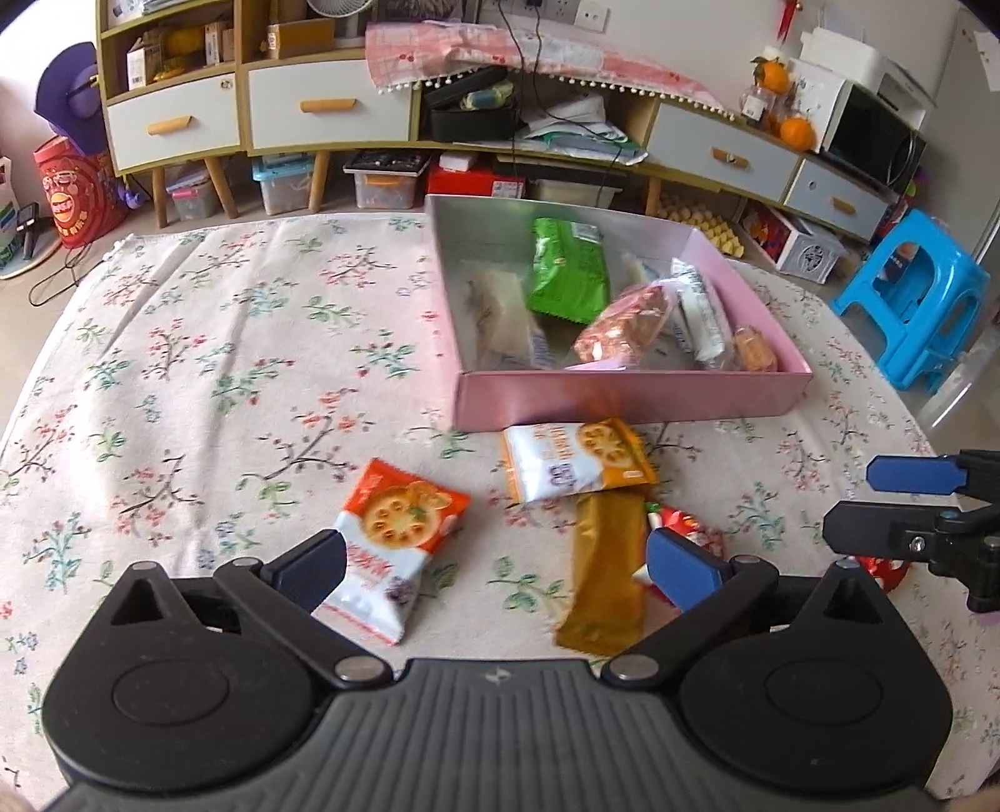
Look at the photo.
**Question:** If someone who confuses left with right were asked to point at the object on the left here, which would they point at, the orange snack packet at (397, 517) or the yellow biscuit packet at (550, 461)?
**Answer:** the yellow biscuit packet

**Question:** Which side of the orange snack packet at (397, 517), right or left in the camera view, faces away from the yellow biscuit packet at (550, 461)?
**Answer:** left

